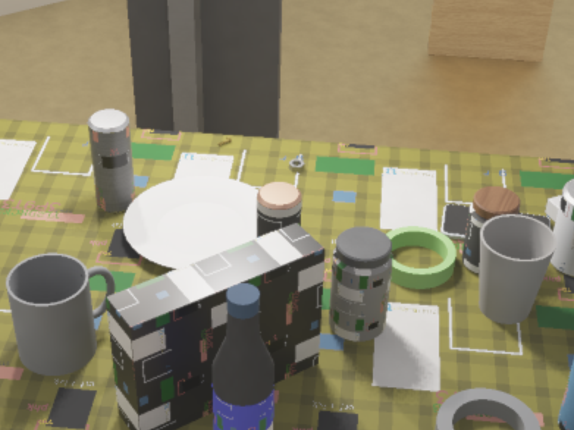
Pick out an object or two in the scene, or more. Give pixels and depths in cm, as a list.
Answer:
- jar (360,283): 120.5 cm
- can (112,160): 139.8 cm

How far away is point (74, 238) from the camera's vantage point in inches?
55.43

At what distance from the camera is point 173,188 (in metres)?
1.478

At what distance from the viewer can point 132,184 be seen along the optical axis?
4.736 ft

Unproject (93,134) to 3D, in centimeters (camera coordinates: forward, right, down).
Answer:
(138.1, -24.6, -10.2)

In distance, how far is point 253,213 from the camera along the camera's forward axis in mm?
1443

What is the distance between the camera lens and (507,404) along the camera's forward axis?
1.159 meters

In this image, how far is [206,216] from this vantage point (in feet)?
4.743

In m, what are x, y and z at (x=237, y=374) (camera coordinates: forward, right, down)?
(1.008, -0.047, 0.149)

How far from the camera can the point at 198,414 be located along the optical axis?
1.158 m

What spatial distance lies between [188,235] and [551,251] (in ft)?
1.520

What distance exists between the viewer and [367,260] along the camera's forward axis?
1.189m
